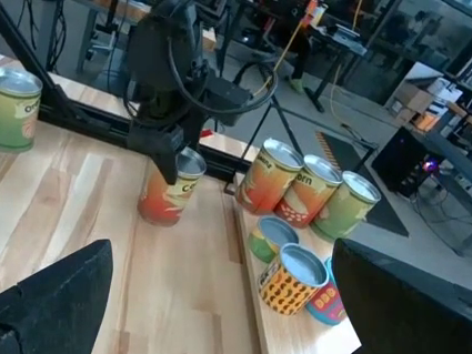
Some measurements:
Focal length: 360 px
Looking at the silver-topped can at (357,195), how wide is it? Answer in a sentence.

The estimated width of the silver-topped can at (357,195) is 0.060m.

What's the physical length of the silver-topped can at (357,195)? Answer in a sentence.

Lengthwise, the silver-topped can at (357,195) comes in at around 0.105m.

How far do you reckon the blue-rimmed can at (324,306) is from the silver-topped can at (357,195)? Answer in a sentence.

The distance of the blue-rimmed can at (324,306) from the silver-topped can at (357,195) is about 0.188m.

